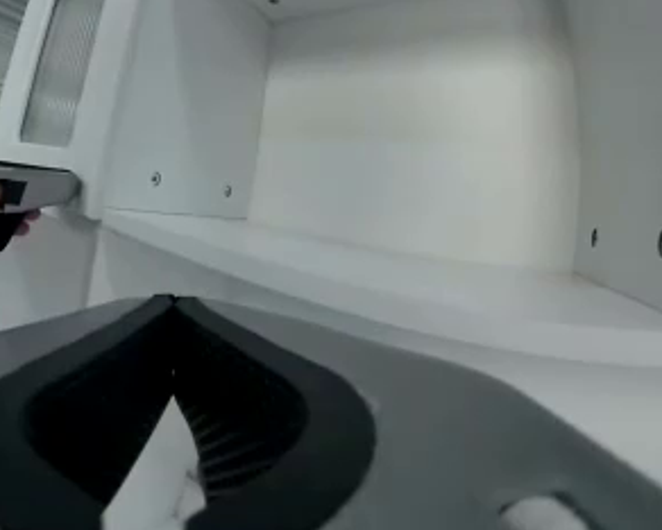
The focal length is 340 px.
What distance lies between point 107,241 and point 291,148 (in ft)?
0.87

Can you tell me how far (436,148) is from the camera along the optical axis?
1.253 ft

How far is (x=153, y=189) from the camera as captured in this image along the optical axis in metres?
0.29

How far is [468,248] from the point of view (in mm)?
385

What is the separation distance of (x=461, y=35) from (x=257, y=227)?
321 mm

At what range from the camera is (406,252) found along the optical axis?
1.331 ft

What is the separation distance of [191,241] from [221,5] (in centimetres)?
30.1

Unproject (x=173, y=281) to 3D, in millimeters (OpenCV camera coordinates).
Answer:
(-164, 26, 358)

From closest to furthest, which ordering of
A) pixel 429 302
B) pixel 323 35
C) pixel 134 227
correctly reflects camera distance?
pixel 429 302 < pixel 134 227 < pixel 323 35

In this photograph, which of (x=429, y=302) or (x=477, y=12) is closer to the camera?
(x=429, y=302)

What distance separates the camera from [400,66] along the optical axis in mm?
380

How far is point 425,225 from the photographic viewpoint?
396 mm

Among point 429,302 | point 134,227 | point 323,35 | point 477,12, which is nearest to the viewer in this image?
point 429,302

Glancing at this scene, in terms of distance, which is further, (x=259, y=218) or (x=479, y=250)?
(x=259, y=218)

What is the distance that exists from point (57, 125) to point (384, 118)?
0.39 metres

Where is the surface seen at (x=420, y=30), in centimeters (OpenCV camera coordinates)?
(12.7, -25.7, 36.5)

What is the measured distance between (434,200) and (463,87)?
0.411 ft

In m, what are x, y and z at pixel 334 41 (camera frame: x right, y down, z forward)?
(0.025, -0.278, 0.398)

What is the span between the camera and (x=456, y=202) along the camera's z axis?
38.3 centimetres

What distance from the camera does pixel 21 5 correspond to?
118.0 cm

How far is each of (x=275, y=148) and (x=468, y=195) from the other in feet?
0.78

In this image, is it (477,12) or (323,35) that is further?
(323,35)

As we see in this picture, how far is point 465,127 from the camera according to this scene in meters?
0.37
